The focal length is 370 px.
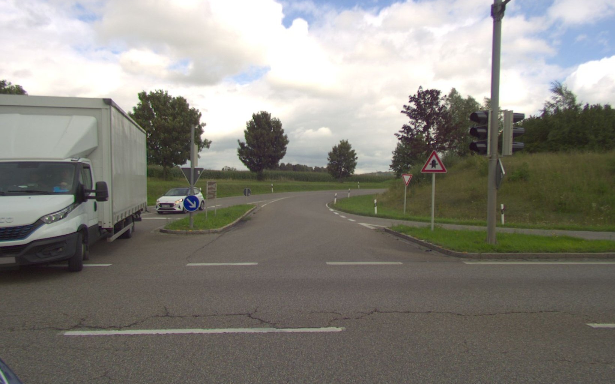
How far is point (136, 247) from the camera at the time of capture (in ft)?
33.1

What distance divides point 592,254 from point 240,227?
11463 mm

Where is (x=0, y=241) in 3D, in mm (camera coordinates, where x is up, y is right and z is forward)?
(-814, -5201, 6178)

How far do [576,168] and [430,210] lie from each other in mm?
9229

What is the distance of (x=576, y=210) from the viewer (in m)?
21.0

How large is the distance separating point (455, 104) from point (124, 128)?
4044 cm

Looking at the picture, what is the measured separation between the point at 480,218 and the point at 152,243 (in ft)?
63.1

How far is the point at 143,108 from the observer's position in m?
41.6

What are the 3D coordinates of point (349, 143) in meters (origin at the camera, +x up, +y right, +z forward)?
(9.15, 8.03, 72.87)

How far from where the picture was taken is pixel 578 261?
831cm

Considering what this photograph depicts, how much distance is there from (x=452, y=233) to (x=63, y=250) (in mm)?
10278

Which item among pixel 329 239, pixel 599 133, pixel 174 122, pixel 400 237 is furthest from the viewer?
pixel 174 122

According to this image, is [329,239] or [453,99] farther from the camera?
[453,99]

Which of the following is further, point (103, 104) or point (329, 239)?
point (329, 239)

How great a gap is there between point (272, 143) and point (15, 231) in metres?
51.8

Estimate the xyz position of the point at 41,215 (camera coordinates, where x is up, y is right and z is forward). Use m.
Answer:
(-0.41, -4.69, 6.45)

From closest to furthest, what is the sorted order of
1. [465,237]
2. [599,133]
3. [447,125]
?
1. [465,237]
2. [599,133]
3. [447,125]

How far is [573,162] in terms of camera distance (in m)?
25.7

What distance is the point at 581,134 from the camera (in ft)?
102

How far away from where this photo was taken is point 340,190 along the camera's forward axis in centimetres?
5744

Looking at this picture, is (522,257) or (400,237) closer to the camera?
(522,257)

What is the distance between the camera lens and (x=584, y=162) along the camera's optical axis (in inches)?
1001

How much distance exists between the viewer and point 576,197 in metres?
21.6
